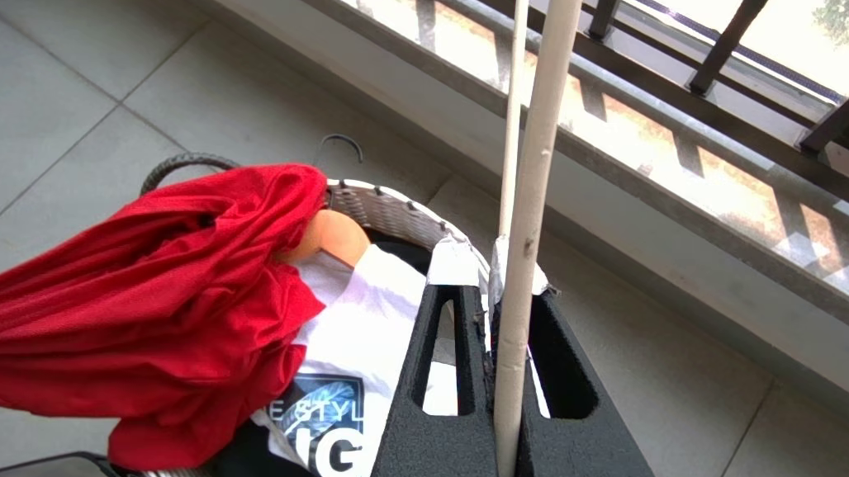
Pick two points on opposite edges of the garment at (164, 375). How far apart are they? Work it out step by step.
Physical size: about 21.5 cm
Opposite edges: (91, 228), (206, 459)
Size in the image = sqrt((206 - 91)^2 + (459 - 228)^2) = 258 px
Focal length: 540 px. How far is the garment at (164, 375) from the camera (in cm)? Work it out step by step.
Depth = focal length * physical size / size in the image = 540 * 21.5 / 258 = 45.0 cm
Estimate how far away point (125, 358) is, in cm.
41.7
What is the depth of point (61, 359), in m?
0.416
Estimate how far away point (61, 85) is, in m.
1.021
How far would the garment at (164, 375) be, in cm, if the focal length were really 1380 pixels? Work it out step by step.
Depth = focal length * physical size / size in the image = 1380 * 21.5 / 258 = 115.0 cm
